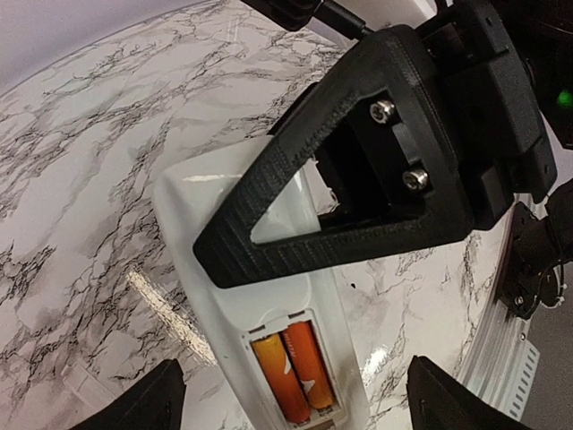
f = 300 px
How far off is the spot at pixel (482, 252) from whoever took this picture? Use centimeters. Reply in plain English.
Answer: The distance from the camera to the spot at pixel (482, 252) comes out to 33.7 cm.
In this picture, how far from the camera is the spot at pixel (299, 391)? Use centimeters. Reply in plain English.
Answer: The camera sees the spot at pixel (299, 391) at a depth of 9.9 cm.
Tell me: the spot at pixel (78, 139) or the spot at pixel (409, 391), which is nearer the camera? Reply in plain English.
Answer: Between the spot at pixel (78, 139) and the spot at pixel (409, 391), the one more in the foreground is the spot at pixel (409, 391).
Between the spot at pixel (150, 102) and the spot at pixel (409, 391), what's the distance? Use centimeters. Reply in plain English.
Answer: The Euclidean distance from the spot at pixel (150, 102) to the spot at pixel (409, 391) measures 39.2 cm.
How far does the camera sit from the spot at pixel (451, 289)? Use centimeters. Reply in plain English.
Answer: Along the camera's viewing axis, the spot at pixel (451, 289) is 30.0 cm out.
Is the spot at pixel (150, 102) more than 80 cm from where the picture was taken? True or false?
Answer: False
